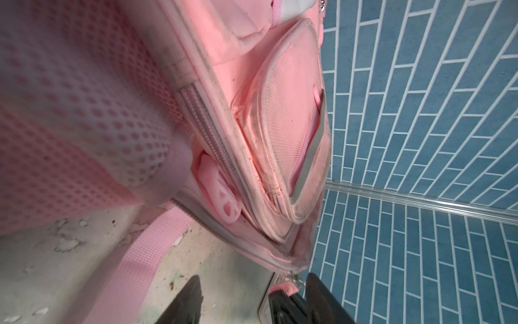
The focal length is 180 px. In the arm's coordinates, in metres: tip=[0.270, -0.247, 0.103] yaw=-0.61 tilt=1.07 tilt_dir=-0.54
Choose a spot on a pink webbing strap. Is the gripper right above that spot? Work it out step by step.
Pink webbing strap: pixel (133, 268)
Going straight down, the gripper lands at: (142, 226)
Offset right in the image ≈ -0.014 m
Offset up in the image ≈ -0.024 m
Image right, in the arm's axes = (cos(yaw), sin(yaw)) = (cos(-0.61), sin(-0.61)) = (0.820, -0.573)
Image up, in the arm's axes = (-sin(yaw), cos(yaw)) = (0.573, 0.820)
Move = offset right * image right + offset up * image up = -0.014 * (0.820, -0.573) + (-0.024) * (0.573, 0.820) = (-0.025, -0.012) m
Target = tip + move = (0.270, -0.247) + (-0.025, -0.012) = (0.245, -0.259) m
Length of the move = sqrt((-0.025)^2 + (-0.012)^2) = 0.028 m
Lined up (within 0.02 m)? 0.028 >= 0.02, so no
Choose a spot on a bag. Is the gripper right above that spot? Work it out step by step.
Bag: pixel (214, 116)
Going straight down, the gripper lands at: (142, 226)
Offset right in the image ≈ 0.009 m
Offset up in the image ≈ 0.075 m
Image right, in the arm's axes = (cos(yaw), sin(yaw)) = (cos(-0.61), sin(-0.61)) = (0.820, -0.573)
Image up, in the arm's axes = (-sin(yaw), cos(yaw)) = (0.573, 0.820)
Move = offset right * image right + offset up * image up = 0.009 * (0.820, -0.573) + 0.075 * (0.573, 0.820) = (0.050, 0.056) m
Target = tip + move = (0.270, -0.247) + (0.050, 0.056) = (0.320, -0.191) m
Length of the move = sqrt(0.050^2 + 0.056^2) = 0.075 m
Lined up (within 0.02 m)? 0.075 >= 0.02, so no
